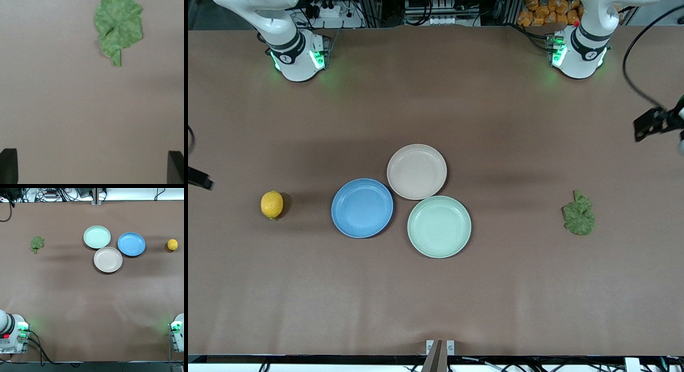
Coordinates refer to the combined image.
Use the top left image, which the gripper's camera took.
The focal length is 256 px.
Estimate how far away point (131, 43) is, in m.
0.537
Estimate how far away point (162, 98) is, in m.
0.564
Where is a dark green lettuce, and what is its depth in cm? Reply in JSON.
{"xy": [119, 30], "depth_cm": 52.9}
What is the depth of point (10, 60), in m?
0.558
